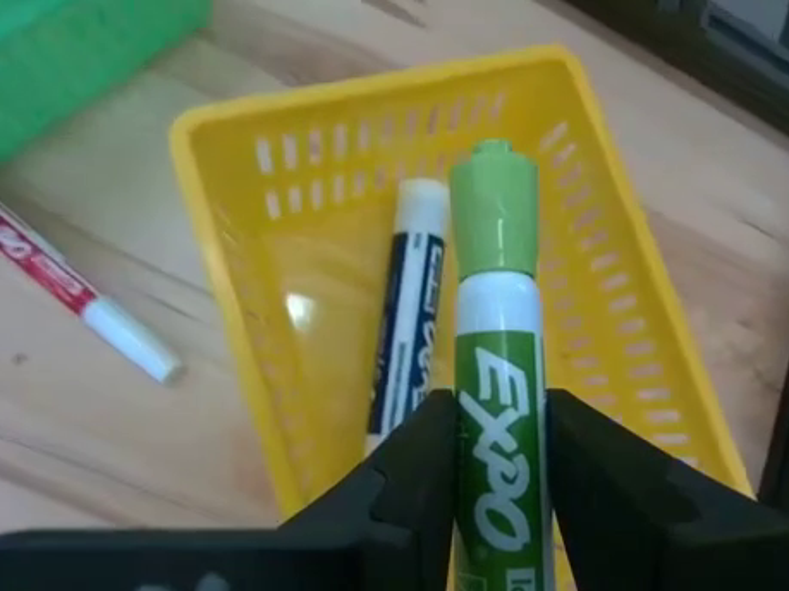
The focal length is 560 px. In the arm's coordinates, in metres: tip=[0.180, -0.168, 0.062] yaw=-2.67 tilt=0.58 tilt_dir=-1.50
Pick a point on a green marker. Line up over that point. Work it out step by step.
Green marker: at (495, 292)
Spot straight below the gripper: (499, 407)
Offset right in the picture ≈ -0.005 m
Offset up in the picture ≈ 0.021 m
Picture right, in the arm's axes = (cos(yaw), sin(yaw)) = (cos(-2.67), sin(-2.67)) = (-0.891, -0.454)
Picture up, in the arm's axes = (-sin(yaw), cos(yaw)) = (0.454, -0.891)
Move = offset right × picture right + offset up × picture up = -0.005 × (-0.891, -0.454) + 0.021 × (0.454, -0.891) = (0.014, -0.016) m
New position = tip + move = (0.180, -0.168) + (0.014, -0.016) = (0.194, -0.184) m
Length of the move = √(0.014² + (-0.016)²) = 0.021 m
Lined up before moving (within 0.02 m)? 0.021 ≥ 0.02, so no
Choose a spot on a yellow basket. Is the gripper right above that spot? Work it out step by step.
Yellow basket: at (633, 346)
Spot straight below the gripper: (499, 407)
Offset right in the picture ≈ 0.060 m
Offset up in the picture ≈ 0.019 m
Picture right, in the arm's axes = (cos(yaw), sin(yaw)) = (cos(-2.67), sin(-2.67)) = (-0.891, -0.454)
Picture up, in the arm's axes = (-sin(yaw), cos(yaw)) = (0.454, -0.891)
Move = offset right × picture right + offset up × picture up = 0.060 × (-0.891, -0.454) + 0.019 × (0.454, -0.891) = (-0.045, -0.044) m
New position = tip + move = (0.180, -0.168) + (-0.045, -0.044) = (0.135, -0.212) m
Length of the move = √((-0.045)² + (-0.044)²) = 0.063 m
Lined up (within 0.02 m)? 0.063 ≥ 0.02, so no
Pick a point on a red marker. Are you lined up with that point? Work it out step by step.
Red marker: at (33, 258)
Spot straight below the gripper: (499, 407)
Offset right in the picture ≈ -0.115 m
Offset up in the picture ≈ 0.042 m
Picture right, in the arm's axes = (cos(yaw), sin(yaw)) = (cos(-2.67), sin(-2.67)) = (-0.891, -0.454)
Picture up, in the arm's axes = (-sin(yaw), cos(yaw)) = (0.454, -0.891)
Move = offset right × picture right + offset up × picture up = -0.115 × (-0.891, -0.454) + 0.042 × (0.454, -0.891) = (0.122, 0.015) m
New position = tip + move = (0.180, -0.168) + (0.122, 0.015) = (0.302, -0.153) m
Length of the move = √(0.122² + 0.015²) = 0.123 m
Lined up (within 0.02 m)? 0.123 ≥ 0.02, so no
